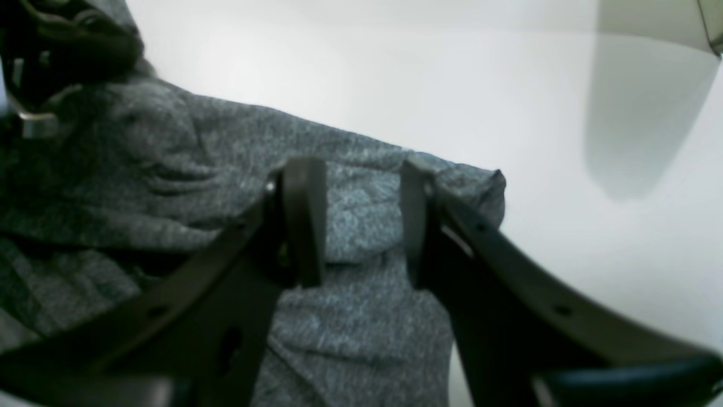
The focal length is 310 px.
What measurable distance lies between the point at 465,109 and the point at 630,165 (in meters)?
0.136

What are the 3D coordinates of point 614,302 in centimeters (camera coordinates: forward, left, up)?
(20.7, -17.0, -6.7)

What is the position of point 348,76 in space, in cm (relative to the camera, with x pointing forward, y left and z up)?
(21.8, 1.0, 9.0)

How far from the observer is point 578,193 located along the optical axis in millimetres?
222

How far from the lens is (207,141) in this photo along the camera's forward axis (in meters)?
0.195

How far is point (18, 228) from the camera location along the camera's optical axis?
16.6cm

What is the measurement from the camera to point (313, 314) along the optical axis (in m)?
0.180

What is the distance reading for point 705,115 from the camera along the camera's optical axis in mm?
256

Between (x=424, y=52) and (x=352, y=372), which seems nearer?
(x=352, y=372)

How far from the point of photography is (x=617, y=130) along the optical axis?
9.41 inches

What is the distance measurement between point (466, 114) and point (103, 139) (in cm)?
23.1

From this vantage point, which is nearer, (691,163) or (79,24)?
(79,24)

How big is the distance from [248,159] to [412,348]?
6.01 inches

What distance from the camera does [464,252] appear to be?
0.243 feet

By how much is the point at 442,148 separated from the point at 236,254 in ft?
0.568

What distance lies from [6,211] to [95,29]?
0.113 metres

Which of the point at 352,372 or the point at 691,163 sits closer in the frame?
the point at 352,372

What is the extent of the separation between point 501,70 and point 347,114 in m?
0.126

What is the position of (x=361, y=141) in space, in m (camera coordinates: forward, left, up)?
(0.208, 0.001, 0.042)

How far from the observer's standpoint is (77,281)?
14.8 centimetres

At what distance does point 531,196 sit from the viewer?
0.216 m
